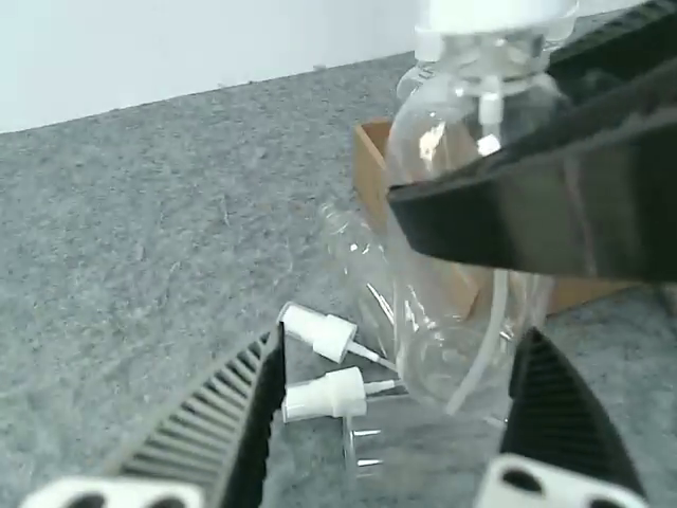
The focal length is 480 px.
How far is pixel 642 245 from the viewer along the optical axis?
0.183ft

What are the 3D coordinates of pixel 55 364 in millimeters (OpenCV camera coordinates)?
(-140, 53, 237)

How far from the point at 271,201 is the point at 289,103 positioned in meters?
0.109

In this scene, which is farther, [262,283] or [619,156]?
[262,283]

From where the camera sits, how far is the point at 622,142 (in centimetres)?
5.3

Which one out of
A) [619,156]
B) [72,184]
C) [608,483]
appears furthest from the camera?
[72,184]

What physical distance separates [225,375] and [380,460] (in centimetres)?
13.3

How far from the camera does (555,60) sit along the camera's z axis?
0.110 metres

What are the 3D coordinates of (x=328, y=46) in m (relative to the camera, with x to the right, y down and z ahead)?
(-0.008, -0.186, 0.423)

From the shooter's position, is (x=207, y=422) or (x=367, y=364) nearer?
(x=207, y=422)

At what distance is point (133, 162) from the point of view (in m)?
0.329

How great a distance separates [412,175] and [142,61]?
34.9 centimetres

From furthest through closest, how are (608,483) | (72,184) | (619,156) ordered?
(72,184) → (608,483) → (619,156)

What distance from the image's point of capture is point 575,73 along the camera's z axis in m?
0.107

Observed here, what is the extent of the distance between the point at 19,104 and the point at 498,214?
410mm

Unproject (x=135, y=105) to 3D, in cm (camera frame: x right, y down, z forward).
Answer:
(-16.3, -12.3, 39.0)

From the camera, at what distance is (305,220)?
0.957 ft

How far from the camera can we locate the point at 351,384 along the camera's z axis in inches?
8.46

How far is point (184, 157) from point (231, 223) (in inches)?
2.99

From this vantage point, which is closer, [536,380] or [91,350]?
[536,380]

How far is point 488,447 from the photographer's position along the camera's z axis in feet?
0.699

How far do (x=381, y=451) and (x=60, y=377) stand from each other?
15.8cm

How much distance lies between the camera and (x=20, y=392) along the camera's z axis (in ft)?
0.754
